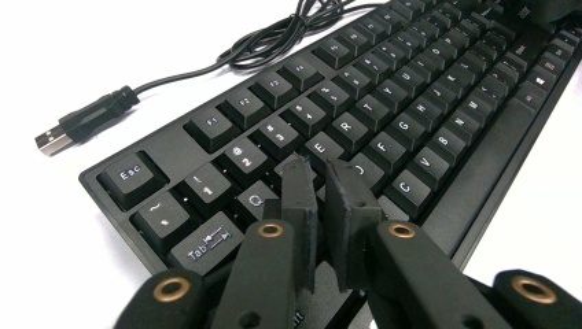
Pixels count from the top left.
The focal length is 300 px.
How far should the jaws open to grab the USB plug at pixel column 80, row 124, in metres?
0.012
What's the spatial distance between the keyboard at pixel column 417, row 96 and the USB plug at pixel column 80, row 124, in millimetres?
171
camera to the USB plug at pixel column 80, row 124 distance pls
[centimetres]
13.3
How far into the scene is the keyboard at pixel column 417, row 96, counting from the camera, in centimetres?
16.6
